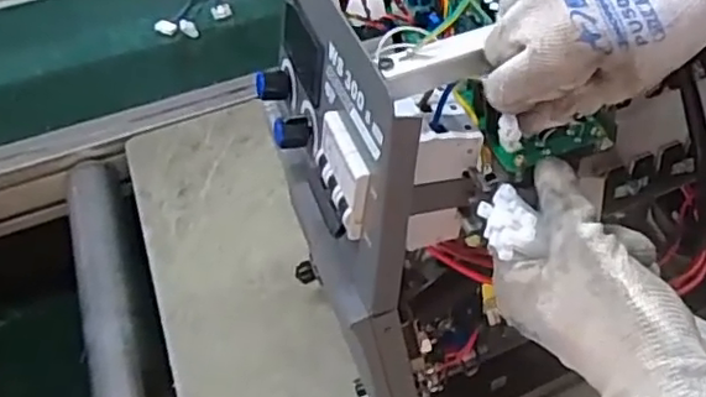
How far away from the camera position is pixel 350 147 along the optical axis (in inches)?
14.29

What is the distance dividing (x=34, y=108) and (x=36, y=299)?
879mm

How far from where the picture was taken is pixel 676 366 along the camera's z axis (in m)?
0.271

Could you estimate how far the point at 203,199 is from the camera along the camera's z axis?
73.3cm

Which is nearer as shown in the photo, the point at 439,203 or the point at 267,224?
the point at 439,203

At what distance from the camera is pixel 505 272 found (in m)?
0.329

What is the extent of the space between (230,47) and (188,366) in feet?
1.506

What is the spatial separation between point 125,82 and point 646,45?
0.742 meters

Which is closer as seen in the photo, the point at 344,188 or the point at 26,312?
the point at 344,188

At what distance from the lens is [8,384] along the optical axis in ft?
5.125

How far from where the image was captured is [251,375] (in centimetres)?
58.9

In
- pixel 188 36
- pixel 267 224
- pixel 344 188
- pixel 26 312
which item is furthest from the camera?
pixel 26 312

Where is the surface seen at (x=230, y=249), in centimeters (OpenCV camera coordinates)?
(-10.4, 4.4, 67.8)

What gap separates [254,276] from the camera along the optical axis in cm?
64.6

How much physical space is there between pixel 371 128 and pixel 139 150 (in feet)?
1.677

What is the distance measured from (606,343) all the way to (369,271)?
0.434 feet

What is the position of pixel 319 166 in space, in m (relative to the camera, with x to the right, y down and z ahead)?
(-0.016, -0.018, 0.400)

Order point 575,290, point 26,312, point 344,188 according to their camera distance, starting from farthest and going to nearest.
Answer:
point 26,312 > point 344,188 > point 575,290

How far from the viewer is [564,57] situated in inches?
10.72

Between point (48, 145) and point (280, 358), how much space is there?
15.64 inches

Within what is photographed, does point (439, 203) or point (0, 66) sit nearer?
point (439, 203)

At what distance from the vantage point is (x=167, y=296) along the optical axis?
64.8cm

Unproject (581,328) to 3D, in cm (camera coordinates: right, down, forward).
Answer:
(9.5, 5.4, 29.0)
